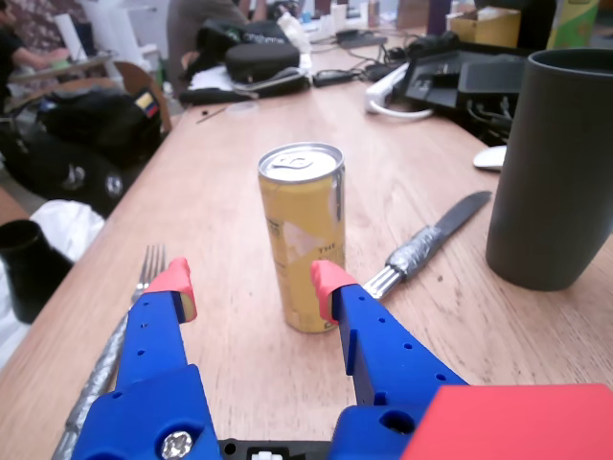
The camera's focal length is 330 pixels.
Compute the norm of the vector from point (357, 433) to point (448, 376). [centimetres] Around 3.2 centimetres
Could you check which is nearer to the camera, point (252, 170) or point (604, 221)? Point (604, 221)
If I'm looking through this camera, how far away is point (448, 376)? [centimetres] Around 8.1 centimetres
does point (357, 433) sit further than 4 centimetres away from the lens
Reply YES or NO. YES
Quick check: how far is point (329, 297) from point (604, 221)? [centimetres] Around 18.7 centimetres
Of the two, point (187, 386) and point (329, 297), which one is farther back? Point (329, 297)
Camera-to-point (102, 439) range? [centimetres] Around 6.3 centimetres
